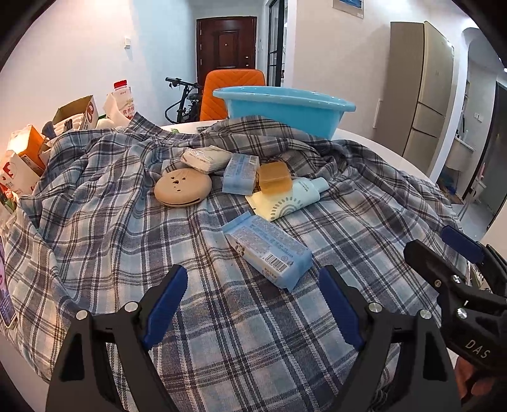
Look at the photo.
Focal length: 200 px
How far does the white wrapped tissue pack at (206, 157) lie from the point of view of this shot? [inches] Close to 10.3 inches.
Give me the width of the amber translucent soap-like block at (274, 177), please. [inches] I'd put it at 1.6 inches.
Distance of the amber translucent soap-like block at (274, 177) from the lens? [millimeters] I'd estimate 236 millimeters.
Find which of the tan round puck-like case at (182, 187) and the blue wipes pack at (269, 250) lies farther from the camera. I think the tan round puck-like case.
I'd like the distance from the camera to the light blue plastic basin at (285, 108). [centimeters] I'd say 26.7 centimeters.
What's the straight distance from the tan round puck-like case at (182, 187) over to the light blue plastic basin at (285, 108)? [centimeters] Straight line: 19.4 centimeters.
